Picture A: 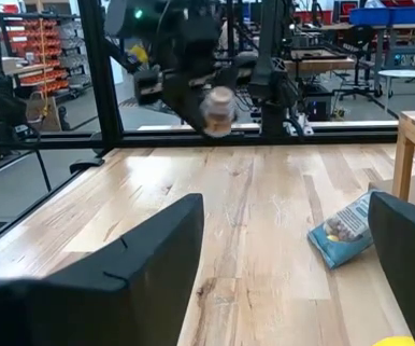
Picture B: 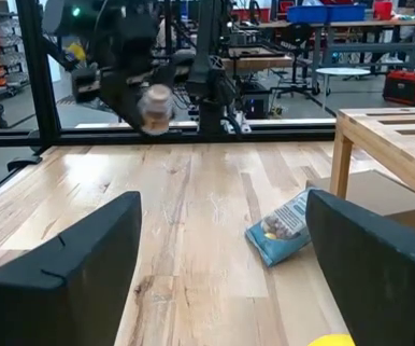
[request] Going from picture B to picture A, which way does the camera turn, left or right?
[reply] left
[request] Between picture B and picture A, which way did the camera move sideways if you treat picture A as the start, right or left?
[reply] right
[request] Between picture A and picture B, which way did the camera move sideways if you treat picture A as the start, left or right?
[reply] right
